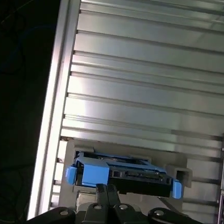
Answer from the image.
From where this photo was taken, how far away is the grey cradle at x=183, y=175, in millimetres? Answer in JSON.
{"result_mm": 344}
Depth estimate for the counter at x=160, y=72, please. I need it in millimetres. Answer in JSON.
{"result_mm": 388}
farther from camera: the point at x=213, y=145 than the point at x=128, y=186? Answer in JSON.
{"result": true}
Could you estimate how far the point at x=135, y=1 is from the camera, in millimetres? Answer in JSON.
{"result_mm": 392}
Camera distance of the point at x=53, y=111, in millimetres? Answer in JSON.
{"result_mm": 365}
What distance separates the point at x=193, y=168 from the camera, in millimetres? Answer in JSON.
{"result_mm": 383}
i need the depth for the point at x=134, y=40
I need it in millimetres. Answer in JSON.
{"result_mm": 386}
